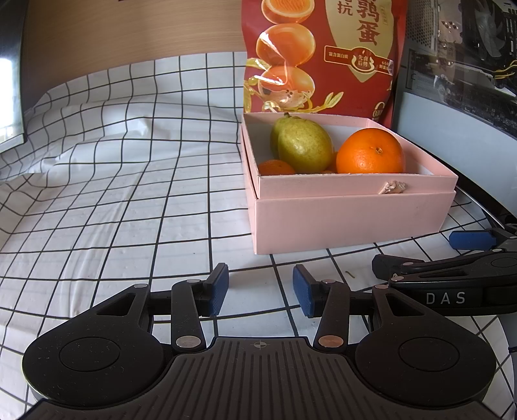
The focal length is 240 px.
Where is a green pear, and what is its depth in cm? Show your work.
Location: (304, 145)
Edges: (277, 145), (333, 145)
Size in pixels = 333 - 277 = 56 px
Physical size ~ 5.9 cm
Distance from the camera = focal length * physical size / size in pixels = 240 * 5.9 / 56 = 25.3 cm
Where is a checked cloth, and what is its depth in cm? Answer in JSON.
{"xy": [113, 200], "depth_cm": 25.3}
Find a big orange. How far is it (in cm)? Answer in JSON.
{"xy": [370, 152], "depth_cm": 18.1}
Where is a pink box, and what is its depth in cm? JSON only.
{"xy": [349, 220], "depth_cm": 17.7}
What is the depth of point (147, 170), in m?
0.319
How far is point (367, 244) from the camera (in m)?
0.197
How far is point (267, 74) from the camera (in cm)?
32.0
